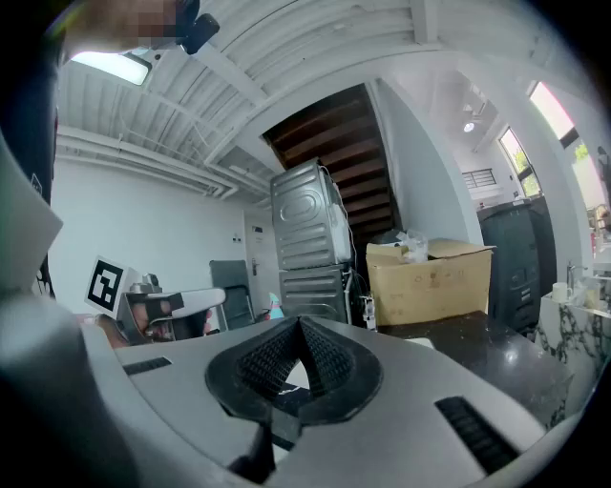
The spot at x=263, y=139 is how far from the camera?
Around 4.8 ft.

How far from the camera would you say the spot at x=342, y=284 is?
I'd estimate 3.0 ft.

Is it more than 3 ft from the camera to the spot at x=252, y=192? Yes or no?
Yes.

